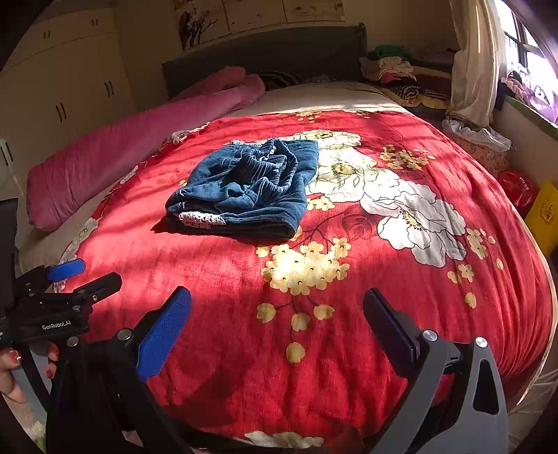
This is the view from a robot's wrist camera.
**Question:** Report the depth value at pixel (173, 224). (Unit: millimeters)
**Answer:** 288 mm

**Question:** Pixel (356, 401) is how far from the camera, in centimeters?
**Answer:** 12.1 cm

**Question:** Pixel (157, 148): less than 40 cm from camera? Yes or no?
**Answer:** no

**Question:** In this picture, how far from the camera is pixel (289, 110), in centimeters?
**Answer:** 74.4 cm

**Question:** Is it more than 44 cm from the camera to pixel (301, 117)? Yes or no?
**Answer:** yes

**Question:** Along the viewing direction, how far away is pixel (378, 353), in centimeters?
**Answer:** 13.8 cm

